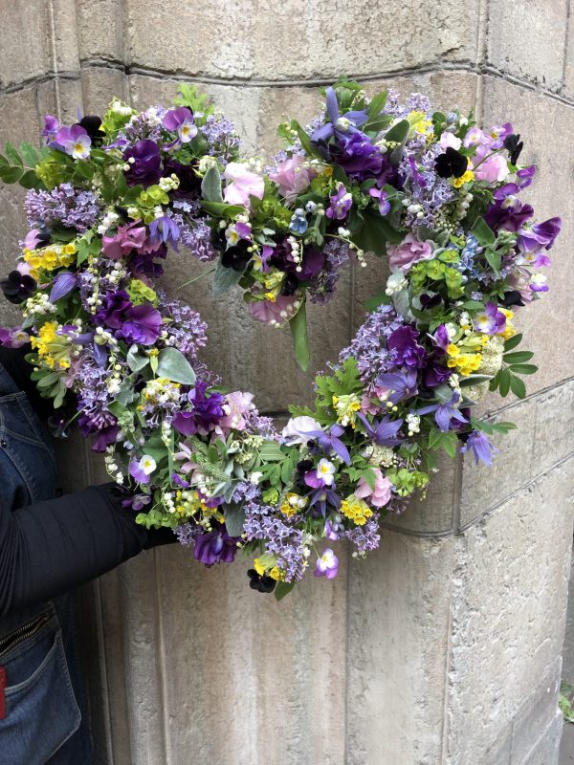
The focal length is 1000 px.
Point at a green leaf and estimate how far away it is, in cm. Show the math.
Location: (300, 337)
Edge pixels: (302, 298), (303, 371)
Apparent span = √((303 − 302)² + (371 − 298)²) = 73 px
Actual span ≈ 7.8 cm
Depth = focal length × actual span / apparent span = 1000 × 7.8 / 73 = 106.8 cm
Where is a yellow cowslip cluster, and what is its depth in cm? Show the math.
Location: (49, 258)
Edge pixels: (26, 262), (76, 251)
Apparent span = √((76 − 26)² + (262 − 251)²) = 51 px
Actual span ≈ 5.1 cm
Depth = focal length × actual span / apparent span = 1000 × 5.1 / 51 = 100.0 cm
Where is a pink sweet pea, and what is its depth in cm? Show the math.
Location: (242, 185)
Edge pixels: (230, 163), (249, 208)
Apparent span = √((249 − 230)² + (208 − 163)²) = 49 px
Actual span ≈ 4.9 cm
Depth = focal length × actual span / apparent span = 1000 × 4.9 / 49 = 100.0 cm
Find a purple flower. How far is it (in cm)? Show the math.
Location: (444, 413)
Edge pixels: (415, 412), (465, 418)
Apparent span = √((465 − 415)² + (418 − 412)²) = 50 px
Actual span ≈ 4.9 cm
Depth = focal length × actual span / apparent span = 1000 × 4.9 / 50 = 98.0 cm
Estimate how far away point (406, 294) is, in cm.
99.6
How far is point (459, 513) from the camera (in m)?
1.221
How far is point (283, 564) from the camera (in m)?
1.016
